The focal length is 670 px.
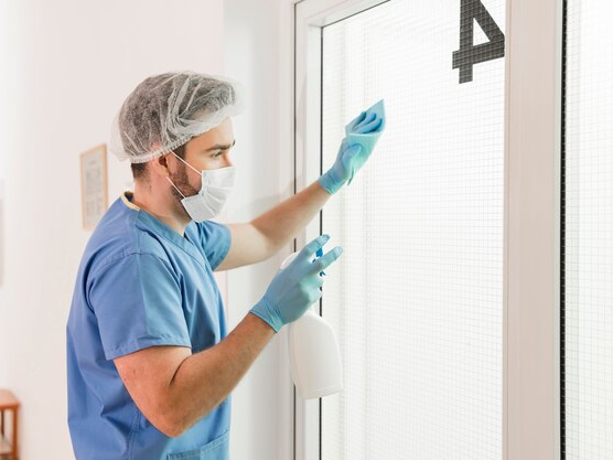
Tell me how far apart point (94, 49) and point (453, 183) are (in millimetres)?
1596

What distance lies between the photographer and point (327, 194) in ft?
4.53

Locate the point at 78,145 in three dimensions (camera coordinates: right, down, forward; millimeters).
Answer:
(-851, -317, 2486)

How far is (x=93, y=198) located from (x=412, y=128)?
4.62 feet

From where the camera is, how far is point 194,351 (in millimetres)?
1227

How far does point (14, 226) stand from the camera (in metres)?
3.47

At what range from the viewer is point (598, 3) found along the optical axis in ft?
3.16

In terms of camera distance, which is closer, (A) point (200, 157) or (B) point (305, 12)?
(A) point (200, 157)

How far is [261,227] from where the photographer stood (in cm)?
148

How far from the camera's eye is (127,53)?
204 cm

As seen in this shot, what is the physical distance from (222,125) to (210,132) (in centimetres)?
3

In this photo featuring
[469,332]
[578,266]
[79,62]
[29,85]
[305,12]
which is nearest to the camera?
[578,266]

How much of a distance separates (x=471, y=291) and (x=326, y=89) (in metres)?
0.62

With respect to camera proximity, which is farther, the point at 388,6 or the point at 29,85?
the point at 29,85

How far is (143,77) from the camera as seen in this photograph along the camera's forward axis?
192cm

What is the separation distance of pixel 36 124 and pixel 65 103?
1.65ft

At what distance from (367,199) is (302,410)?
52 centimetres

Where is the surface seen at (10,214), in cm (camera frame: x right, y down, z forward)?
(-159, -8, 357)

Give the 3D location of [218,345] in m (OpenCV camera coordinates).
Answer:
(-0.14, 0.19, 1.07)

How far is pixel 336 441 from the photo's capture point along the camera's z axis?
4.91ft

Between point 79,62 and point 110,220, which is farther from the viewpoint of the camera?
point 79,62

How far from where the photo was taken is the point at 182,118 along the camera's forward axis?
1.18m

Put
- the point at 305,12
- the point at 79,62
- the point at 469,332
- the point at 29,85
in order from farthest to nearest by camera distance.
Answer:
the point at 29,85 > the point at 79,62 > the point at 305,12 > the point at 469,332
